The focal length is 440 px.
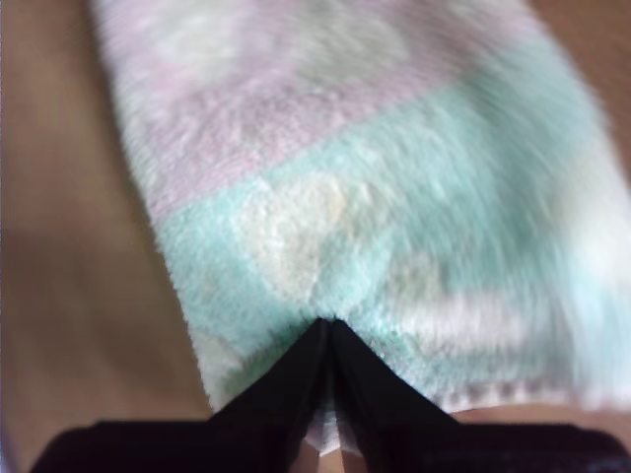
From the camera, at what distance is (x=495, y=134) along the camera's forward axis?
0.426ft

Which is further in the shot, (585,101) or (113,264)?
(113,264)

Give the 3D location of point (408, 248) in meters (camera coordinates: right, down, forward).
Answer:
(0.025, 0.003, 0.130)

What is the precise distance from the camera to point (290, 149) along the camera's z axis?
14.2cm

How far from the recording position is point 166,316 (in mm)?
152

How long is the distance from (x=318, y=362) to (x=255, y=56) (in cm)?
10.1

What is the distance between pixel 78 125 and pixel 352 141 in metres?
0.106

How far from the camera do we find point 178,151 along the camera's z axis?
0.151m

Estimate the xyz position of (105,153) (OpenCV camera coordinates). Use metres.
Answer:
(-0.079, -0.031, 0.164)

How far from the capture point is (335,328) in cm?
12.0

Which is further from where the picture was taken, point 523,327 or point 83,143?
point 83,143

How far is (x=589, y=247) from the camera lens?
12.2 centimetres

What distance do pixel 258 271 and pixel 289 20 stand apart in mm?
83

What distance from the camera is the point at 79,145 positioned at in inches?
6.57

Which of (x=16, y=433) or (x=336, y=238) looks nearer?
(x=336, y=238)

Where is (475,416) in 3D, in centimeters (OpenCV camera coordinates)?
(4.5, 5.2, 13.0)

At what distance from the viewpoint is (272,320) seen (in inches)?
5.39

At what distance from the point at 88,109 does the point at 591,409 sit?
0.193 meters

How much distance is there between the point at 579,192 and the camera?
0.407 feet

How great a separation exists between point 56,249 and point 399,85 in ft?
0.440

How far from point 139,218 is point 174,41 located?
0.205ft
